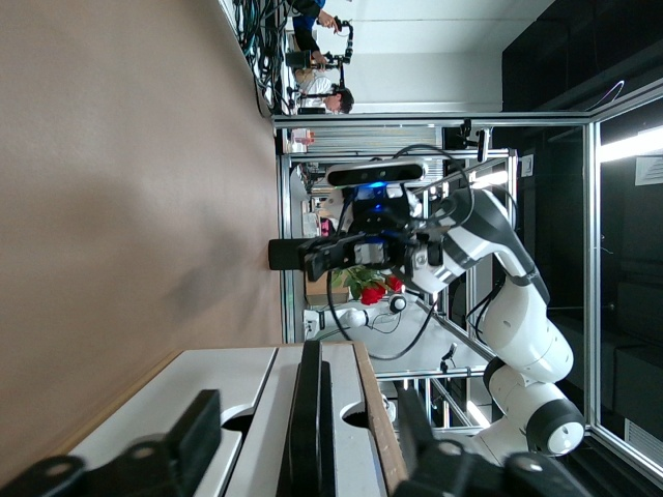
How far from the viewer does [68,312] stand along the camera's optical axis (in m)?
0.263

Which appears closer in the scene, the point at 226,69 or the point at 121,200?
the point at 121,200

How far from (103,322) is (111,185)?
4.23 inches

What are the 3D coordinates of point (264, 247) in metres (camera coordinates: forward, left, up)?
(1.138, 0.198, 0.014)

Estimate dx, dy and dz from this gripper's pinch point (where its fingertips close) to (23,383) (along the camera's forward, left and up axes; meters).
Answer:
(0.056, 0.162, -0.010)

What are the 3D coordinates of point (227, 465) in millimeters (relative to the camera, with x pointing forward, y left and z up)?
(227, 61, -121)

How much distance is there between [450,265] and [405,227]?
10.1 centimetres

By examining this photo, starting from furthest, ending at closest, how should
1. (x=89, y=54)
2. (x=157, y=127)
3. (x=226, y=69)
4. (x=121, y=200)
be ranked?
1. (x=226, y=69)
2. (x=157, y=127)
3. (x=121, y=200)
4. (x=89, y=54)

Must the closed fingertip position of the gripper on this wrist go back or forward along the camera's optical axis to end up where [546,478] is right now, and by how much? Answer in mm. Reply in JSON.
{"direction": "back", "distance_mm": 68}

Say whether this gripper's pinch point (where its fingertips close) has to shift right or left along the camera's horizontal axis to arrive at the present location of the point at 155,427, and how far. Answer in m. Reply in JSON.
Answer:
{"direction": "left", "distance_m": 0.116}

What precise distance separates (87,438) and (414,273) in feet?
1.335

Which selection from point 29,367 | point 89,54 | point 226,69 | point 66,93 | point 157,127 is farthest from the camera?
point 226,69

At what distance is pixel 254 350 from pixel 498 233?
1.236ft

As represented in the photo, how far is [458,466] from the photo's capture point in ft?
0.339

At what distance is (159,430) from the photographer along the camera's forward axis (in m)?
0.280

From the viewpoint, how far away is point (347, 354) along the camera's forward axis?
39.5 centimetres

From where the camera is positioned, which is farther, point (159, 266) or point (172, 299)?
point (172, 299)

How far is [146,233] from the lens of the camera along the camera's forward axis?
38.3cm

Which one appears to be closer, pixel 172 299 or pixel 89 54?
pixel 89 54

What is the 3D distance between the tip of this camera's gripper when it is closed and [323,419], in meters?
0.110

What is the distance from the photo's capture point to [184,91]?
0.492m

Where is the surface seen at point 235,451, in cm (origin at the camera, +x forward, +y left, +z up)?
(24.0, 6.0, -12.0)

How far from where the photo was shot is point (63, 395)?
0.255m

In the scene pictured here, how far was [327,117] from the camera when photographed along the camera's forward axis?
1431 mm

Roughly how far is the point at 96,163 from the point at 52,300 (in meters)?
0.109

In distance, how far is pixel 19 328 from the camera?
0.218 m

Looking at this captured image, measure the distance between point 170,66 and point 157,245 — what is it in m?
0.204
